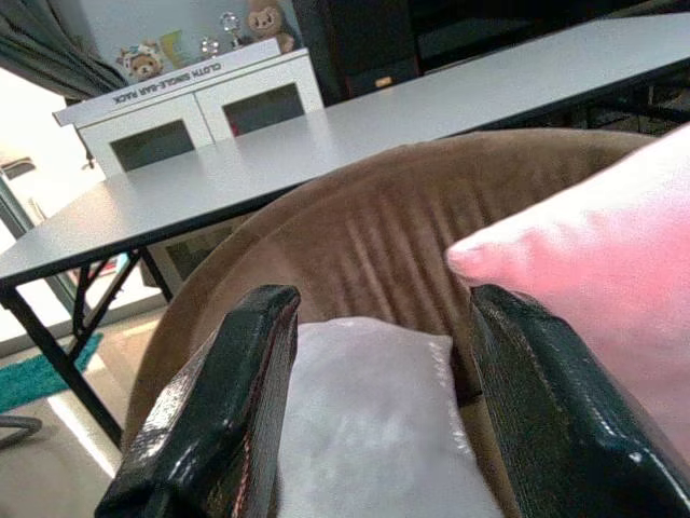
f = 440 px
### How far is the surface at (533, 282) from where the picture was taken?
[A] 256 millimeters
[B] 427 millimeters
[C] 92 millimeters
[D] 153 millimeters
[A] 256 millimeters

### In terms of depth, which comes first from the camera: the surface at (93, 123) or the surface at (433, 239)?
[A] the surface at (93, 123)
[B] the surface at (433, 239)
[B] the surface at (433, 239)

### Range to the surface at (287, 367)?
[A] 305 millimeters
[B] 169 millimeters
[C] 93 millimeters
[C] 93 millimeters

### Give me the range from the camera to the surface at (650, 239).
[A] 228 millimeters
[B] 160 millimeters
[A] 228 millimeters

